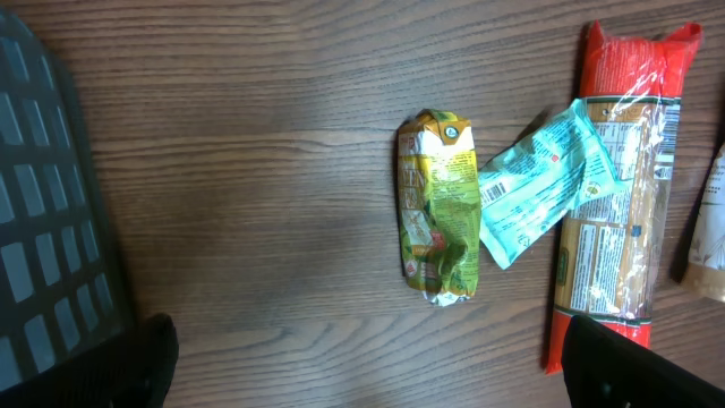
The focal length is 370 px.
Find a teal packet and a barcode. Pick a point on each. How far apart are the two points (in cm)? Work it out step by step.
Teal packet: at (552, 173), depth ≈ 29.1 cm
Barcode: at (665, 153), depth ≈ 29.1 cm
Offset across the image ≈ 9.3 cm
Depth offset = 29.1 - 29.1 = 0.0 cm
Straight-line distance = √(offset across the image² + depth offset²) = √(9.3² + 0.0²) = 9.3 cm
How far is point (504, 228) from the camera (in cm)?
30.3
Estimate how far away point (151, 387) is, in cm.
8.5
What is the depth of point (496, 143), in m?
0.314
